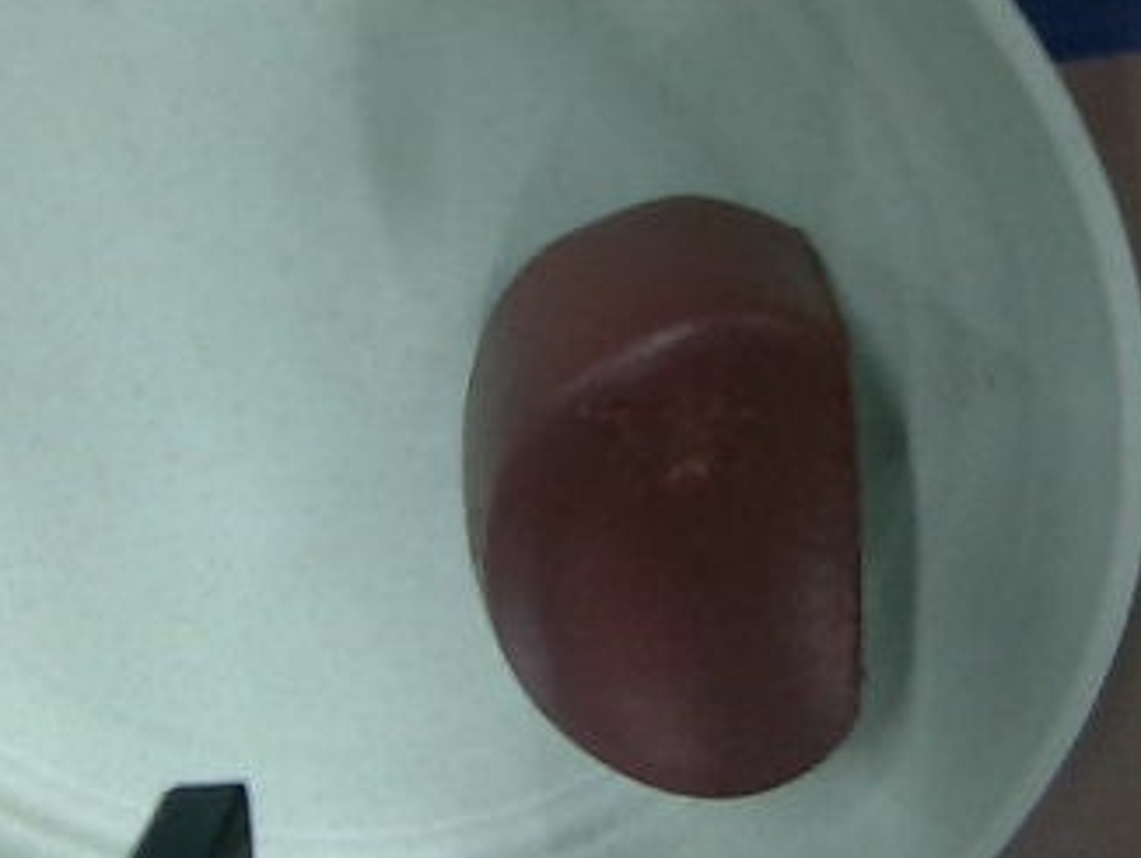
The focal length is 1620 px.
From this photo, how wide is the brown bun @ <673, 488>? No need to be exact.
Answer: 4cm
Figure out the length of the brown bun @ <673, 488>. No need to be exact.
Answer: 7cm
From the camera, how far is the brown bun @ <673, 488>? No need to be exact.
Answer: 16cm
